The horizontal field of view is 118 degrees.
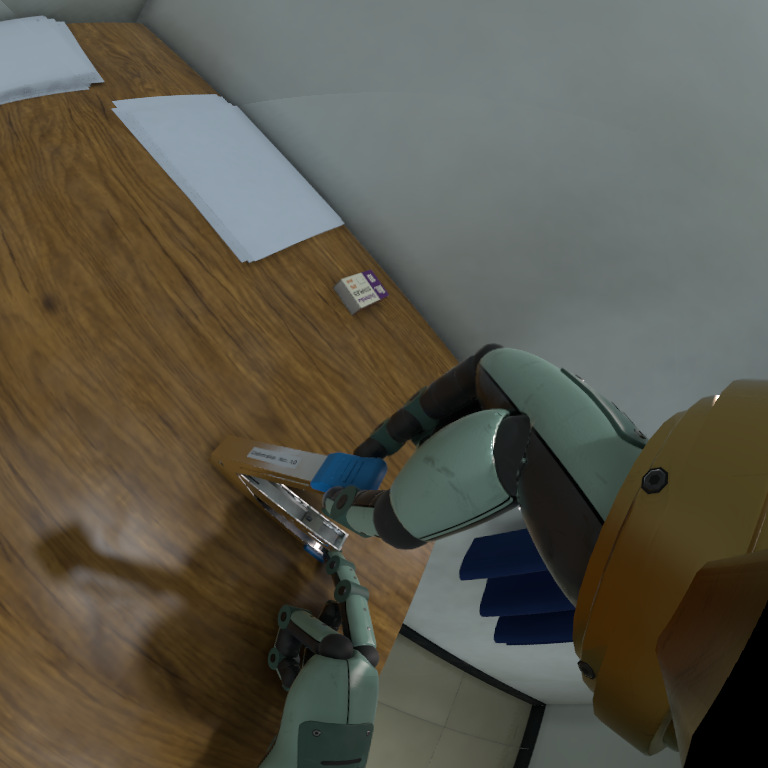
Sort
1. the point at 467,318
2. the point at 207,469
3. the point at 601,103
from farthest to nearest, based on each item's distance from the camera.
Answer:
the point at 467,318 → the point at 601,103 → the point at 207,469

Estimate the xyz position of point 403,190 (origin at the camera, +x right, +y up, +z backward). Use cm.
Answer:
(1.9, 19.3, -33.6)

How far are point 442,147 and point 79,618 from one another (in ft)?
1.398

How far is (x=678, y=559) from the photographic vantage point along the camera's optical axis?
0.028 m

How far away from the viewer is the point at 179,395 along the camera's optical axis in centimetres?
18.8

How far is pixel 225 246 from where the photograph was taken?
0.252 meters

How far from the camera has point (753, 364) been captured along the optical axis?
266 mm

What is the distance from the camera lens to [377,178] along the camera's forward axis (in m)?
0.338

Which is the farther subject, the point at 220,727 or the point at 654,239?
the point at 654,239

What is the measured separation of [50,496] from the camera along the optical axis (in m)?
0.117

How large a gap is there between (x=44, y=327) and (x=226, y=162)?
232 mm

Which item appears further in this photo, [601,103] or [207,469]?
[601,103]

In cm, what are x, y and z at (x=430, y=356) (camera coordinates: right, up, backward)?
(4.8, 2.9, -38.3)

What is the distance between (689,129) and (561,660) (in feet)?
4.295

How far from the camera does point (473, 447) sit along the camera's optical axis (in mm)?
77

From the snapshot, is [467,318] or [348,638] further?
[467,318]

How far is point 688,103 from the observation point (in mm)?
176

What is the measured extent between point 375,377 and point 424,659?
128.5 cm

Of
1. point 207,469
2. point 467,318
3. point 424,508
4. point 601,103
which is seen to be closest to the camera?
point 424,508

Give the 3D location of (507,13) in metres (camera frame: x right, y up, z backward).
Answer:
(0.108, 0.324, -0.195)

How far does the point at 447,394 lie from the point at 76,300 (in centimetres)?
20.7

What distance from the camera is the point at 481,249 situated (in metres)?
0.342

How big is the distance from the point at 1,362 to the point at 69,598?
12.0 cm
